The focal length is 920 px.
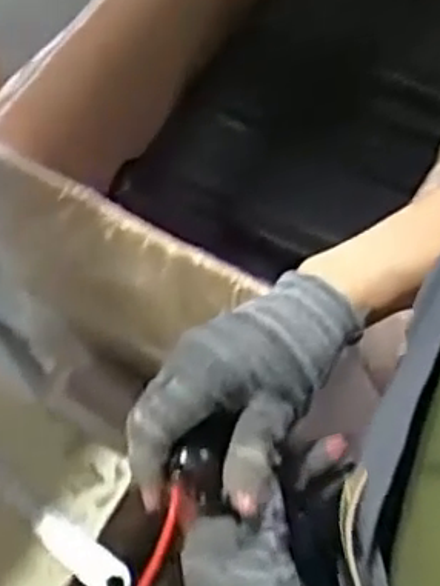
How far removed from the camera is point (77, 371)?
1.397 m

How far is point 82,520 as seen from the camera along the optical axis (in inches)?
33.05

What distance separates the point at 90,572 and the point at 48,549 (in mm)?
42

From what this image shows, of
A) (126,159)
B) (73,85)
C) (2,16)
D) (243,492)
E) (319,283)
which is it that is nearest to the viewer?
(243,492)

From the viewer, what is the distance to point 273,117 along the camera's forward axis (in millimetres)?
1009

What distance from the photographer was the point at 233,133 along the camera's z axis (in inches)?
39.67

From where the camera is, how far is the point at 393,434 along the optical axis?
350mm

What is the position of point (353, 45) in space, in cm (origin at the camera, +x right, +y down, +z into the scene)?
(14.7, -27.4, 100.8)

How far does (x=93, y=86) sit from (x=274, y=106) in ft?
0.755

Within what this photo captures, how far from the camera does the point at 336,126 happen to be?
1.016m

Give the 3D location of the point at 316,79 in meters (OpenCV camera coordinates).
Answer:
(0.107, -0.237, 1.011)

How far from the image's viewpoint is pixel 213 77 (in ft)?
3.250

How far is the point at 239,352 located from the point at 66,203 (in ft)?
1.002

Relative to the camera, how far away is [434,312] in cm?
36.4

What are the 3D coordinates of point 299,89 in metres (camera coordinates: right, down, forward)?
(0.088, -0.225, 1.011)

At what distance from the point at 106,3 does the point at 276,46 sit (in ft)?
0.769

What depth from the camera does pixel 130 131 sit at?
3.140 feet

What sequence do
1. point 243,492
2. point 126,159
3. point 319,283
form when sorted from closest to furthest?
1. point 243,492
2. point 319,283
3. point 126,159

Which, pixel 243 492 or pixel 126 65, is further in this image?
pixel 126 65

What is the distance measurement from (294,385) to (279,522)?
6.6 centimetres

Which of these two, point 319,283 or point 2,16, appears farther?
point 2,16

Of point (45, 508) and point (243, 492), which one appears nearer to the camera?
point (243, 492)

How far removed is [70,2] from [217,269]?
4.436 ft
